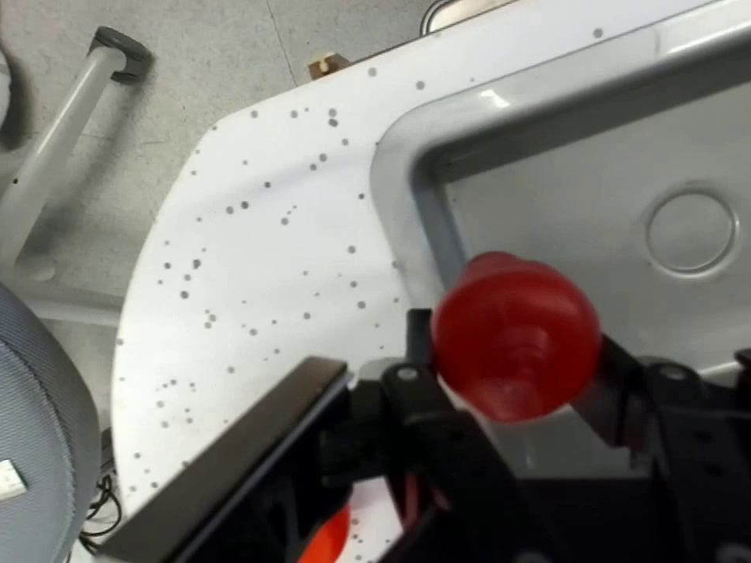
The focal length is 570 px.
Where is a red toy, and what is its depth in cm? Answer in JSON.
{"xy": [518, 333], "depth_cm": 13.0}
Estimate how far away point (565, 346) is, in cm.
13.0
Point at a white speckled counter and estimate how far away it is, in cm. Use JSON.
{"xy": [271, 274], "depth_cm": 22.7}
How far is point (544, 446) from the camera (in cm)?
28.5
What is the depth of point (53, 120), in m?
0.660
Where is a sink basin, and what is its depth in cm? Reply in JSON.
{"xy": [567, 195], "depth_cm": 27.0}
